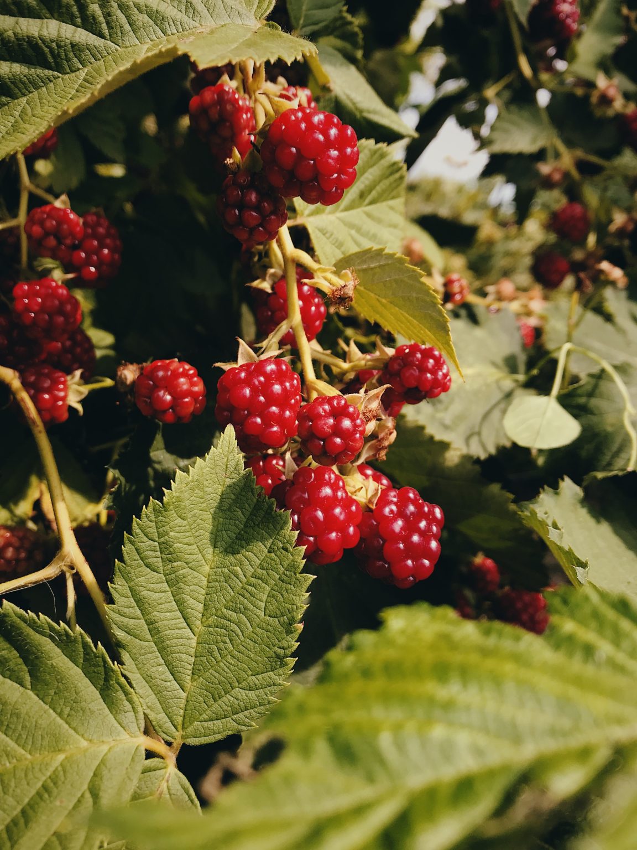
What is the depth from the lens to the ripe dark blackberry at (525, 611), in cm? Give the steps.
Edge pixels: (496, 611), (547, 611)
True size parallel to the image plane ≈ 2.1 cm
Size in the image = 547 − 496 = 51 px
Focal length ≈ 600 px
Distance from the camera = focal length × true size ÷ size in the image = 600 × 2.1 ÷ 51 = 24.7 cm
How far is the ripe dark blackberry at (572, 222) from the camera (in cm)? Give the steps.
Edge pixels: (573, 201), (573, 243)
True size parallel to the image plane ≈ 2.2 cm
Size in the image = 243 − 201 = 42 px
Distance from the camera = focal length × true size ÷ size in the image = 600 × 2.2 ÷ 42 = 31.4 cm
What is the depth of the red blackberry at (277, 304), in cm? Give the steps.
Edge pixels: (257, 330), (323, 298)
True size parallel to the image plane ≈ 1.9 cm
Size in the image = √((323 − 257)² + (330 − 298)²) = 73 px
Distance from the camera = focal length × true size ÷ size in the image = 600 × 1.9 ÷ 73 = 15.6 cm
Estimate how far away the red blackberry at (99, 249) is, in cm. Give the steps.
Edge pixels: (95, 211), (95, 287)
True size parallel to the image plane ≈ 2.2 cm
Size in the image = 287 − 211 = 76 px
Distance from the camera = focal length × true size ÷ size in the image = 600 × 2.2 ÷ 76 = 17.4 cm
